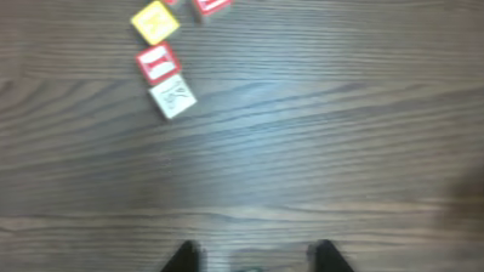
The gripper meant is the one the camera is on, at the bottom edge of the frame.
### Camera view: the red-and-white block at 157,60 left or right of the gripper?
left

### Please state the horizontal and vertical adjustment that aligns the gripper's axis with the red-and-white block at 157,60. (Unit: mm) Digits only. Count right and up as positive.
(-81, -30)

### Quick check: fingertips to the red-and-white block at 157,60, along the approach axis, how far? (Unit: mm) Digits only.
259

